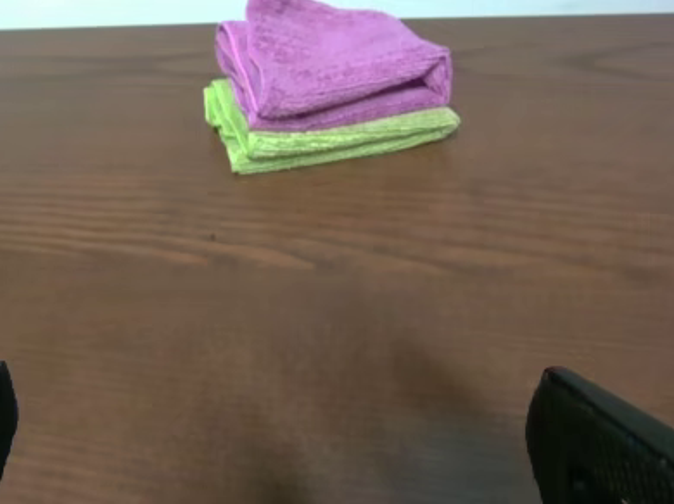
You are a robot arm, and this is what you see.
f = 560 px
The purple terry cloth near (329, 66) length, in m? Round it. 0.16 meters end to end.
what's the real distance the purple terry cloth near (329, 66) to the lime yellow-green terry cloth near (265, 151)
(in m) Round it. Around 0.07 meters, point to point.
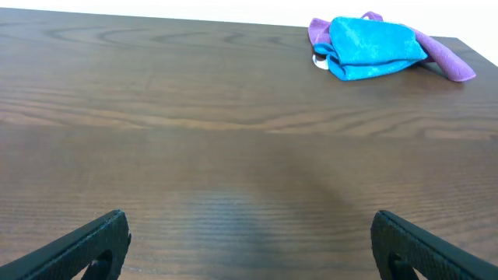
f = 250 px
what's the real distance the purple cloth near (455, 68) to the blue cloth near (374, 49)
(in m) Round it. Around 0.15 meters, point to point.
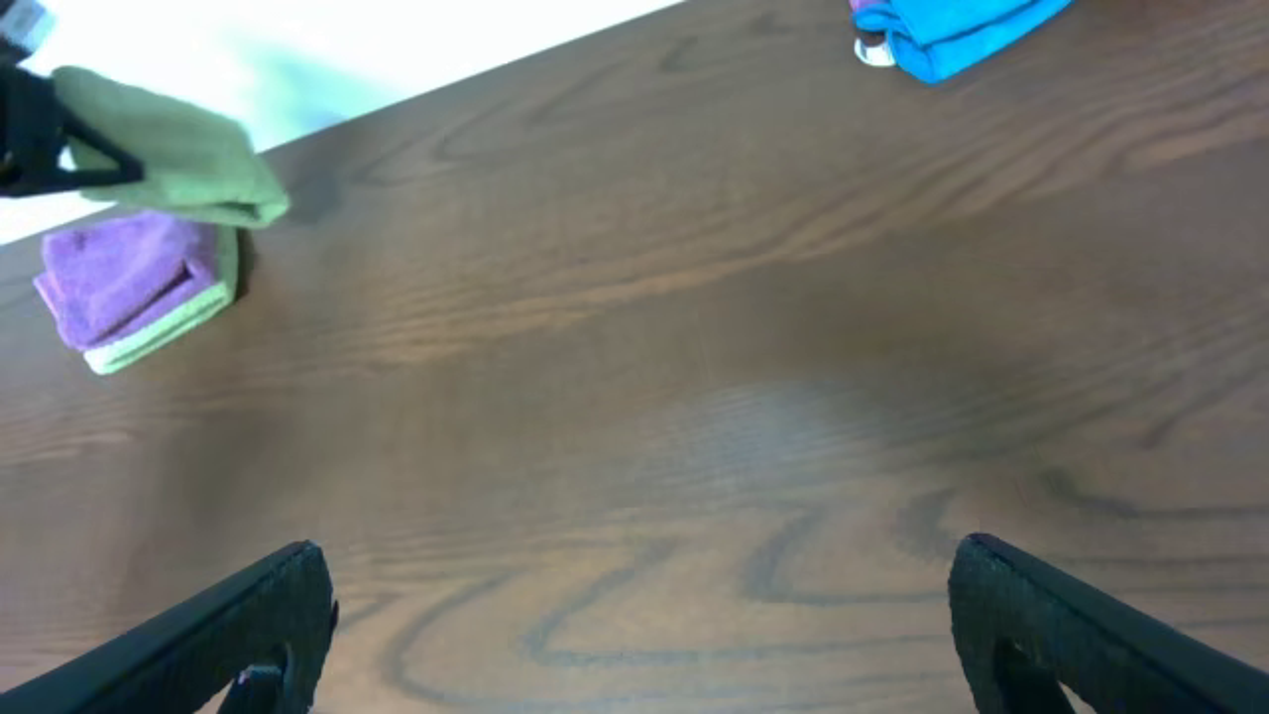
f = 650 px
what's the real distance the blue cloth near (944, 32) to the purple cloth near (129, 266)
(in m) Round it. Around 0.73 meters, point to point.
